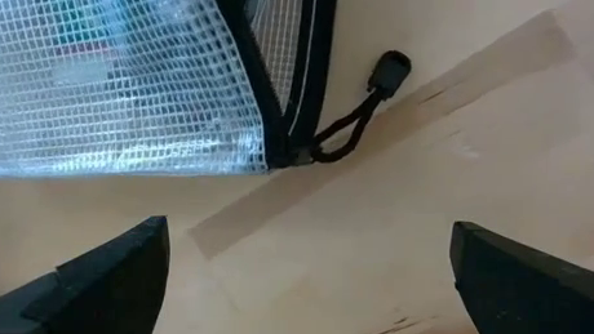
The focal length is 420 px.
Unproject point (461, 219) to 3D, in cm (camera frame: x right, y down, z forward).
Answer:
(6.6, 2.1, 17.3)

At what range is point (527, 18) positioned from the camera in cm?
15.5

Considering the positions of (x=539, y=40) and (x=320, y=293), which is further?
(x=320, y=293)

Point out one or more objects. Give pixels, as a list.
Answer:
- zip pull cord (359, 121)

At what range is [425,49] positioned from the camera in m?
0.163

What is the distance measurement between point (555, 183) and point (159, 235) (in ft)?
0.485

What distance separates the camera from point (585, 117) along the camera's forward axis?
0.519 ft

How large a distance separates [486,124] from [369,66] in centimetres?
5.0

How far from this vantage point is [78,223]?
0.205 meters

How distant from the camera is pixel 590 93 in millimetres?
156

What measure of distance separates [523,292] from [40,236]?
0.220m

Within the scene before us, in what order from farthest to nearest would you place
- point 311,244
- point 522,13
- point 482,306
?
point 311,244
point 522,13
point 482,306

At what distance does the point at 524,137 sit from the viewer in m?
0.163

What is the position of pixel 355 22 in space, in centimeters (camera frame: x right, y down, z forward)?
(2.3, -5.7, 16.5)

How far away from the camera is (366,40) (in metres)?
0.165

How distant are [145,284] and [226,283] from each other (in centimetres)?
11.3

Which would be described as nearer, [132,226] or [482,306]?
[482,306]

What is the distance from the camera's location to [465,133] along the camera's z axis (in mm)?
166
